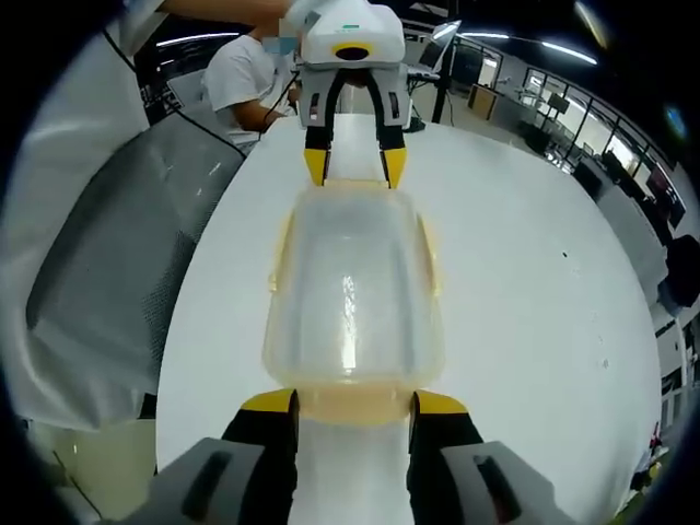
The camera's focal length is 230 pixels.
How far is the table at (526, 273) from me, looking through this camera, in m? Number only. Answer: 0.253
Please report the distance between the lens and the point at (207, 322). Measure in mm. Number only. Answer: 201
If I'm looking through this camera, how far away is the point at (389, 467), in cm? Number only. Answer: 14.0
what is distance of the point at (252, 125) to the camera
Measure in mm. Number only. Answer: 605
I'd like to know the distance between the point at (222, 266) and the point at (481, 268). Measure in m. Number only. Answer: 0.311
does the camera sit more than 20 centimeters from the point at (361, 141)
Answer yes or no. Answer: Yes
